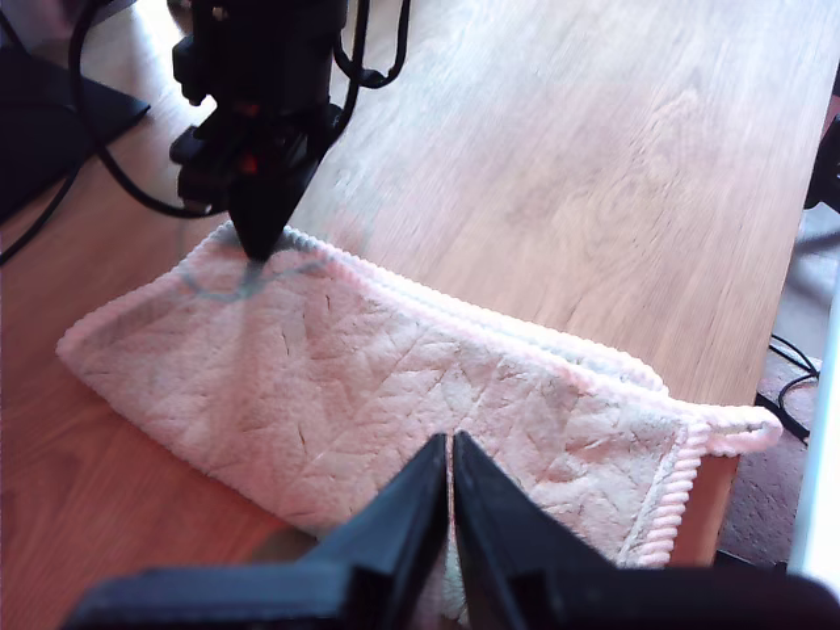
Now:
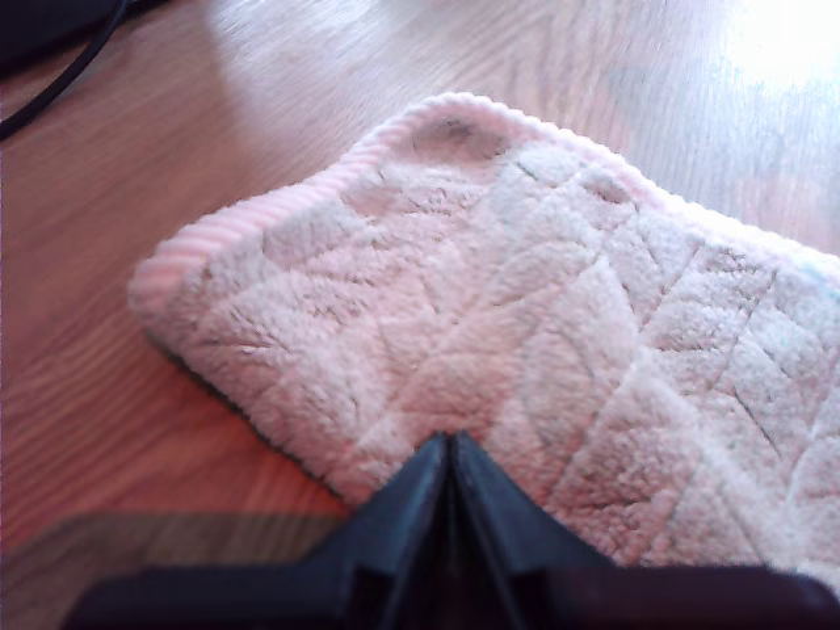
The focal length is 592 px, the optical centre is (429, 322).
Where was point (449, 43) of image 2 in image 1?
hidden
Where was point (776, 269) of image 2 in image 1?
[394, 306]
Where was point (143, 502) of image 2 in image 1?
[77, 432]
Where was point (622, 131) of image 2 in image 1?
[370, 214]
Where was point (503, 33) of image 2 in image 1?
hidden
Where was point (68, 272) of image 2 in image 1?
[51, 325]
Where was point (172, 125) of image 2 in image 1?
[109, 232]
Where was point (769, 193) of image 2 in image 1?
[440, 252]
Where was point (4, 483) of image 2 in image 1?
[21, 426]
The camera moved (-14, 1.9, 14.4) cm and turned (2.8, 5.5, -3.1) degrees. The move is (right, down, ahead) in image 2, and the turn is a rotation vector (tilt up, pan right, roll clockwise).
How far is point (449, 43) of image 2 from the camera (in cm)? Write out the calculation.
Same point in image 1: hidden, so can't triangulate
Estimated depth ≈ 25.6 cm
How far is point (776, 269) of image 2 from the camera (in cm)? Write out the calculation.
Same point in image 1: (394, 306)
Lens distortion: small
With the camera's turn undone = (394, 306) rotated by (-2.8, -5.5, 3.1) degrees = (337, 331)
Disparity in x = 337 - 776 = -439 px
Pixels from centre = 337 - 429 = -92 px
Depth = (focal length · move right - pixels from centre · move ahead) / disparity = (592 · (-14) - (-92) · 14.4) / (-439) = (-8288 - (-1324.8)) / (-439) = -6963.2 / (-439) = 15.9 cm
